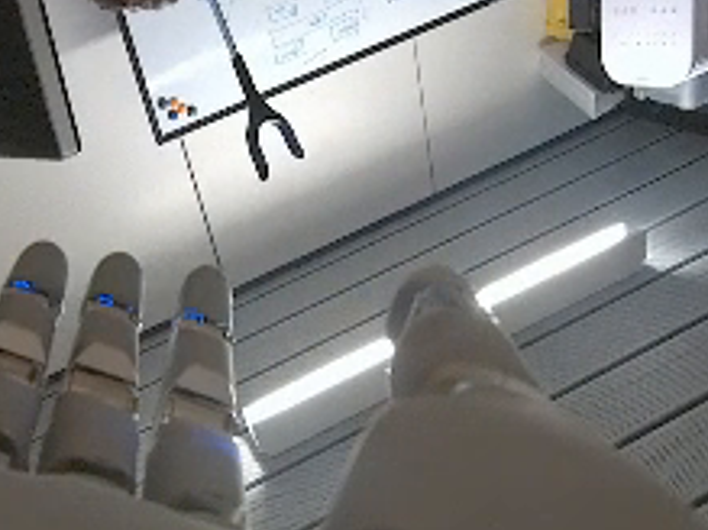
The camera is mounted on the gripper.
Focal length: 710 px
The point at (567, 156) has a depth from the camera of 2.83 m.
The point at (564, 269) has a depth from the camera of 2.16 m.
distance from the point at (564, 269) to the point at (415, 75) is roughly 0.84 m
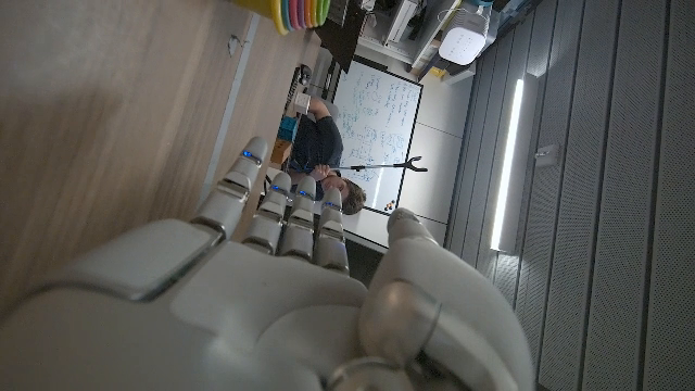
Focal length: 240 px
The point at (505, 111) has a depth from the camera of 2.05 m.
The point at (110, 179) has a depth from the camera of 0.13 m.
distance from the point at (378, 198) to the point at (110, 179) is roughly 2.01 m
